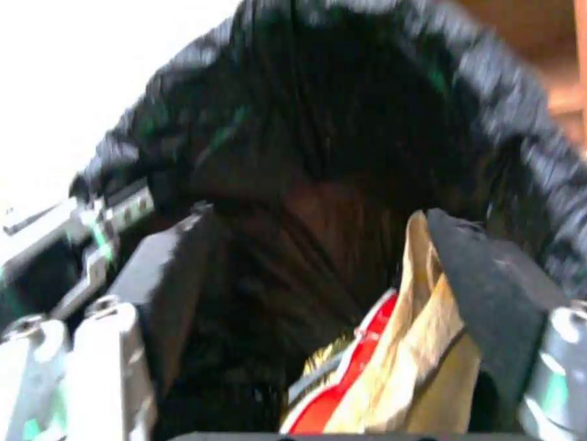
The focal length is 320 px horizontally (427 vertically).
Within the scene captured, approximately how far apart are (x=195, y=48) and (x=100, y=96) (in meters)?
0.35

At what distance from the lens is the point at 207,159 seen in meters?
0.24

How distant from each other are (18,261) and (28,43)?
15.86 inches

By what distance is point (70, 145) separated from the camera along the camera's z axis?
0.45 meters

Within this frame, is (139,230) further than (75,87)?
No

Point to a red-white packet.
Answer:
[340, 393]

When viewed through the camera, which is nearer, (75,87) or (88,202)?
(88,202)

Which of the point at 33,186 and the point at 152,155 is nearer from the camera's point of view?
the point at 152,155

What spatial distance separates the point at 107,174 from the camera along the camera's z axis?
0.683ft

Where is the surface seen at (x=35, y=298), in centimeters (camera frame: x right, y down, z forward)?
(-14.2, 3.2, 17.5)

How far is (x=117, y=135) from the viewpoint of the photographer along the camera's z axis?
20.9 cm

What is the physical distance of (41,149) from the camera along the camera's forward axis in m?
0.43

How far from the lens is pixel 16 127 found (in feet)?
1.37

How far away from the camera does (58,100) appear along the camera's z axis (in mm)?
444

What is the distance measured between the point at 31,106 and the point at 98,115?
0.08m

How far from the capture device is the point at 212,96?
8.64 inches

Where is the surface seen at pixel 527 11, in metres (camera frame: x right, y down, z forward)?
(0.573, -0.384, 0.788)

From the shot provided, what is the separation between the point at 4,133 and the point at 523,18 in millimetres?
1062
